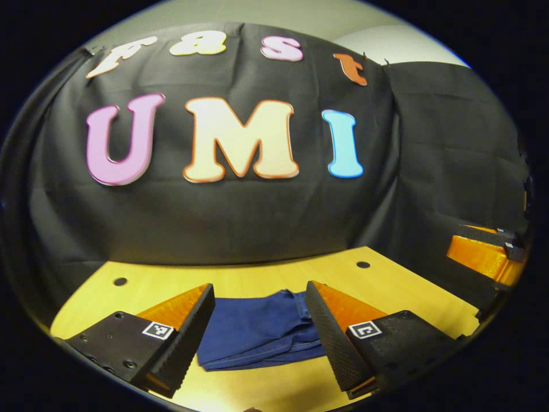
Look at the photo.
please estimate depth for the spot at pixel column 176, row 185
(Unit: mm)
450
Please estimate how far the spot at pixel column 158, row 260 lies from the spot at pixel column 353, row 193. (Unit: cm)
74.7
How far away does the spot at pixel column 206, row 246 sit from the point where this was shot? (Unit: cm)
52.5
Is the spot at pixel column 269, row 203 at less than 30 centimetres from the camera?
No
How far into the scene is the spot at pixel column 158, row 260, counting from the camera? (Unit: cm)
49.2
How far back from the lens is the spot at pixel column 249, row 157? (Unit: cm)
49.8
